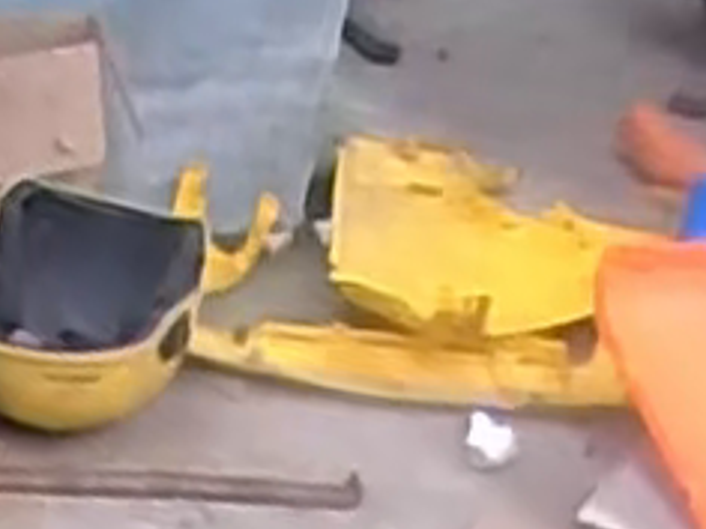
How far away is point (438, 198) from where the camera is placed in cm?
242.2

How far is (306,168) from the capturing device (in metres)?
2.43

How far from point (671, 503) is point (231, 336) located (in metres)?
0.43

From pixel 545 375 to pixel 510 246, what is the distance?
358 millimetres

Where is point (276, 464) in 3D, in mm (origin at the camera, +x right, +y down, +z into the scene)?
(-67, 177, 1719)

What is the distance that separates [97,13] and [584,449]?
0.65 meters

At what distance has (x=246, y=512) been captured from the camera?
64.33 inches

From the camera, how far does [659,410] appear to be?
1817mm

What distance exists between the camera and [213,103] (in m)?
2.16

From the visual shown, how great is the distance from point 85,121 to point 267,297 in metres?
0.32

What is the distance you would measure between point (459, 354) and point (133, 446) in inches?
17.50

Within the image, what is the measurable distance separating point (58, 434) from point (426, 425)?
0.43m

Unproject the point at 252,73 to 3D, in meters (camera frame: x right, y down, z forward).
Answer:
(-0.112, -0.215, 2.193)

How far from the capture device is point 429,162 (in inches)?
99.97

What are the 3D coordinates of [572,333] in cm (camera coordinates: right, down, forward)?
(22.4, 7.1, 206.1)

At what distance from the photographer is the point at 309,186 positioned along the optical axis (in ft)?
8.19

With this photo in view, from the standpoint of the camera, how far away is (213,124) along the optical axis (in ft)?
7.09

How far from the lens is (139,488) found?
161.2 cm
